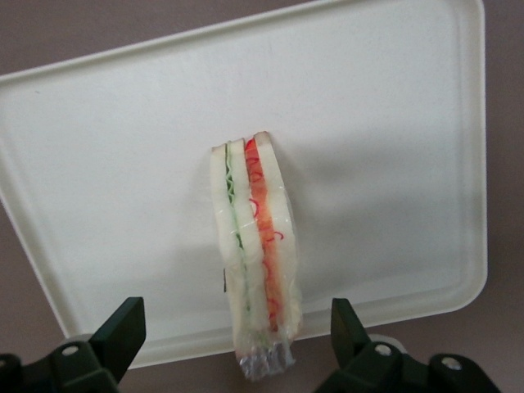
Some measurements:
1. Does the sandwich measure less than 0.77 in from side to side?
Nope
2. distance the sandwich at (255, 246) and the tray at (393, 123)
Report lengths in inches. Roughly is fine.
6 in
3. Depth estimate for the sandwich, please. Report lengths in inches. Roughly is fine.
8 in
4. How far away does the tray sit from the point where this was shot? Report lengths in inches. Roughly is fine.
10 in
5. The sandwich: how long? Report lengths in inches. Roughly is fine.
6 in
